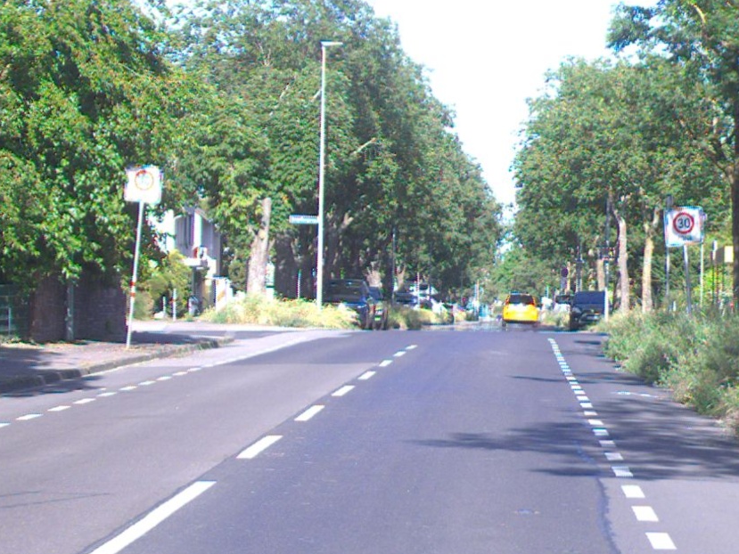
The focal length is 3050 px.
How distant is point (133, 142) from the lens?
185 feet

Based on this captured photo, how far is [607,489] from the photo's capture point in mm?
20546

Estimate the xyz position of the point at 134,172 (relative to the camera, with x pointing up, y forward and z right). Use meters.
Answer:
(1.92, 56.99, -4.36)

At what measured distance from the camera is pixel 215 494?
759 inches

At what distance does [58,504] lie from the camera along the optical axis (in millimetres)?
18228

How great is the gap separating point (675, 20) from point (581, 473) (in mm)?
37233

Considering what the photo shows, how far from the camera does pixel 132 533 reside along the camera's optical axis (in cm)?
1621

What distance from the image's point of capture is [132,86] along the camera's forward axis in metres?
56.4

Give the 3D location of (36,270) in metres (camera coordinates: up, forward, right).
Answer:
(0.12, 57.06, -6.18)

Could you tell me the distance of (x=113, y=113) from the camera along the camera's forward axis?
55007mm

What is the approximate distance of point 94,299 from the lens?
198 feet

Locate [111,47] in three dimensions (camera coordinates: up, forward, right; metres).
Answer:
(4.11, 55.35, -4.63)

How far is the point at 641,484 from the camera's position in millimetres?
21296
